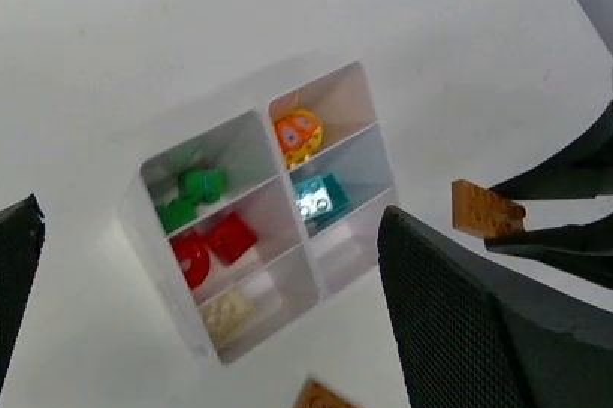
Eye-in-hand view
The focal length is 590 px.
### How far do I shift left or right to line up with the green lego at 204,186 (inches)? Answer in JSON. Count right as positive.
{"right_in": -0.7}

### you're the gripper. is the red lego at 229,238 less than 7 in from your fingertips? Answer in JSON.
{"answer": false}

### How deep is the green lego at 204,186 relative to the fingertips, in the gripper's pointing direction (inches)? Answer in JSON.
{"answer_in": 7.6}

